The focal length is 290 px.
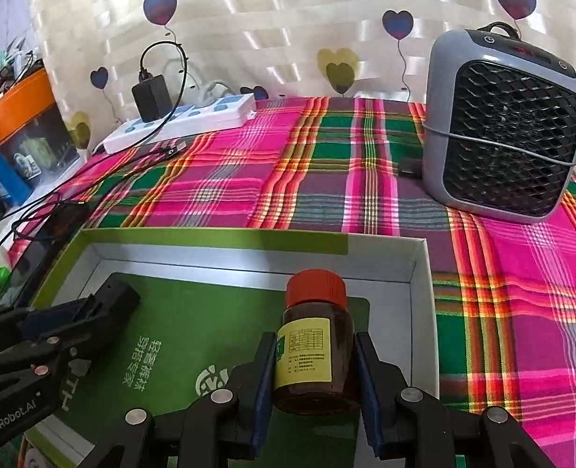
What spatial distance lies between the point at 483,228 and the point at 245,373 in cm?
17.7

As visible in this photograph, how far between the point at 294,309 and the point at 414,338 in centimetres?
6.2

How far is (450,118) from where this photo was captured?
5.67 inches

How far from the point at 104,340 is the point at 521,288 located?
0.26 m

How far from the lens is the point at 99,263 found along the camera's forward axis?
0.664 ft

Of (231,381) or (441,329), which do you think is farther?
(441,329)

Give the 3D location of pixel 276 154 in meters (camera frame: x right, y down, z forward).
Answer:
(-0.013, -0.079, 0.281)

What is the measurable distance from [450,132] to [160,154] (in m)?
0.33

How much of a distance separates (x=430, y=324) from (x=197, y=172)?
0.819 ft

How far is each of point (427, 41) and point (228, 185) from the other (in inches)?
12.87

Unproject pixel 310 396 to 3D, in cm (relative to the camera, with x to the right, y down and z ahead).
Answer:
(0.7, 5.1, 8.1)

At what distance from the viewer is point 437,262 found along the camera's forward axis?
0.16 m

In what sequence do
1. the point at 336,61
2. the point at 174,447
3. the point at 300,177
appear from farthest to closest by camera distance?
1. the point at 336,61
2. the point at 300,177
3. the point at 174,447

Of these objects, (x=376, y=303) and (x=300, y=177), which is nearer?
(x=376, y=303)

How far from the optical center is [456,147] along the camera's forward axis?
5.98 inches

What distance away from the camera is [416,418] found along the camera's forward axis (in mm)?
59

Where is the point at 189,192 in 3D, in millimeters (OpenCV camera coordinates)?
(-89, -39, 250)

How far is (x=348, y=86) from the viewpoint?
1.246 feet

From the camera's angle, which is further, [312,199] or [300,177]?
[300,177]

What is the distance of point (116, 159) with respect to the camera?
0.38 m

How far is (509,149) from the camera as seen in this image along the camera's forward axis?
0.443 feet

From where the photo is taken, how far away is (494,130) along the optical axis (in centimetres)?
13.3

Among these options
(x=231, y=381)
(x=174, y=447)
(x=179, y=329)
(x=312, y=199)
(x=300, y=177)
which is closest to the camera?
(x=174, y=447)
